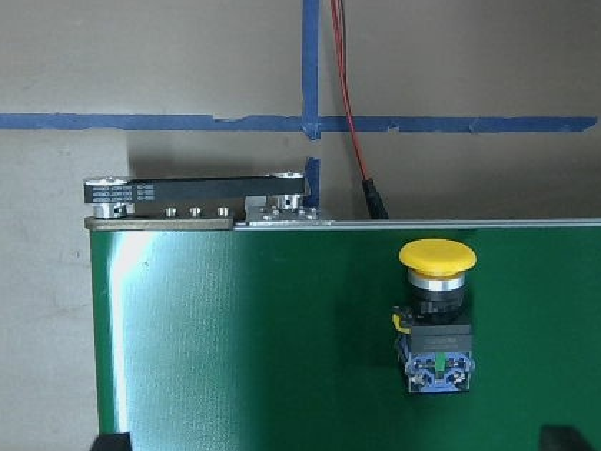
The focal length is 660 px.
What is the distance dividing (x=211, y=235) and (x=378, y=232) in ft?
0.299

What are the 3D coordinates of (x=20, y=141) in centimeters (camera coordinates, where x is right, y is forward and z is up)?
(-17.8, 41.6, 5.4)

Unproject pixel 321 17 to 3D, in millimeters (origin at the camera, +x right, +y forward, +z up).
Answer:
(13, 412, 130)

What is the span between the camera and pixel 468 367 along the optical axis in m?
0.354

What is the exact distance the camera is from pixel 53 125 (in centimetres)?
41.5

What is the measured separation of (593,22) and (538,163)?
95 mm

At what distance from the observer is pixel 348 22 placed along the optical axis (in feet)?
1.358

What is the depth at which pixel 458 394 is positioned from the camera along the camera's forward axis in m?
0.382

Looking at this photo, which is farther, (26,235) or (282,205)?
(26,235)

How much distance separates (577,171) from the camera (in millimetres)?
440

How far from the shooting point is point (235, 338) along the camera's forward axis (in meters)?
0.369

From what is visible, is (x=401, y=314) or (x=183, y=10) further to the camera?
(x=183, y=10)

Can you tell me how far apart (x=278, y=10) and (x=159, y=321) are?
0.203m

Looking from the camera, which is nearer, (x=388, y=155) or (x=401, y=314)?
(x=401, y=314)

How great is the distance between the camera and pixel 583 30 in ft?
1.389

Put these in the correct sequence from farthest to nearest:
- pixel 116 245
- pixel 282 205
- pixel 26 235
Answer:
pixel 26 235 > pixel 282 205 > pixel 116 245

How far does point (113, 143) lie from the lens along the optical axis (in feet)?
1.375

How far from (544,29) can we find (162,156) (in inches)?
10.12

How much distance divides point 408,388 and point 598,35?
0.256 metres

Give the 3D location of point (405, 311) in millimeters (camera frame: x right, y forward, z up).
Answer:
(57, 365, -47)

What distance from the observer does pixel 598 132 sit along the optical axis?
436 mm

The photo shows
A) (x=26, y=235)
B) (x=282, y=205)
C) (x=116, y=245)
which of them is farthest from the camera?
(x=26, y=235)

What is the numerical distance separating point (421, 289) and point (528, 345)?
0.251ft
